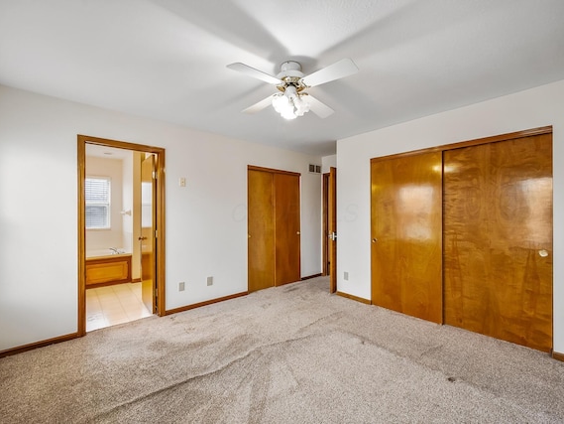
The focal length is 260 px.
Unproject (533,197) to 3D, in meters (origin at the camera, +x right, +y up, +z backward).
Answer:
(2.34, 0.14, -2.27)

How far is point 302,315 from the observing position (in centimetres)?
319

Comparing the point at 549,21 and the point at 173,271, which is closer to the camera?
the point at 549,21

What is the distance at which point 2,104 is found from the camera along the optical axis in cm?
242

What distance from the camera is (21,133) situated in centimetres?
249

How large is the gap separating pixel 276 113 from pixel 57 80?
195 cm

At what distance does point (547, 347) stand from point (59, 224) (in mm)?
4712

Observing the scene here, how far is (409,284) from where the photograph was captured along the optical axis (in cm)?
316

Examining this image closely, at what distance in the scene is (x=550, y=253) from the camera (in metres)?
2.17

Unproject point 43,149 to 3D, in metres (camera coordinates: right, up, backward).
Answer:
(-2.27, 0.60, -2.58)

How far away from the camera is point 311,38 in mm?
1635

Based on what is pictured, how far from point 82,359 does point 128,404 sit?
35.2 inches

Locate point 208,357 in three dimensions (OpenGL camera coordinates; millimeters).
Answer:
(-635, -1277, -2292)

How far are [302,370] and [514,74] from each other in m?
2.97

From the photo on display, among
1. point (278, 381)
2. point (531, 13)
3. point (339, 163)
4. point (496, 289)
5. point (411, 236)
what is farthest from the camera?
point (339, 163)

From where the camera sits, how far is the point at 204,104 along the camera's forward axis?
273 cm

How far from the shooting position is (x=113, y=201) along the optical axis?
5.57 meters

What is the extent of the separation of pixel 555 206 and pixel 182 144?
4014mm

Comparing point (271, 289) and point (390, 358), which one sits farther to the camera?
point (271, 289)

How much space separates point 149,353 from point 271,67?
267 cm

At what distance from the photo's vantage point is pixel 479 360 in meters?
2.12

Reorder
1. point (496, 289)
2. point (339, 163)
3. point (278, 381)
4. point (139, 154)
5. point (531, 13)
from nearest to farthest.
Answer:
point (531, 13) < point (278, 381) < point (496, 289) < point (339, 163) < point (139, 154)

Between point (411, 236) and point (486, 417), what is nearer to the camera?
point (486, 417)
